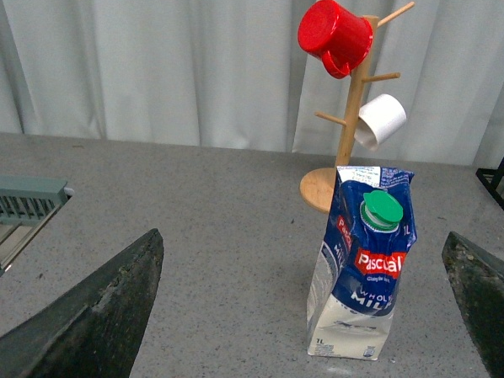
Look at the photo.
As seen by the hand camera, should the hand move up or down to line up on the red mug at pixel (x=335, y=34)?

up

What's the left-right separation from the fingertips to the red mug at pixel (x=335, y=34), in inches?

2.6 to the right

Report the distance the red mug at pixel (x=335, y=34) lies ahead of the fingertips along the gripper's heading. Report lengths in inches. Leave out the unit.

13.6

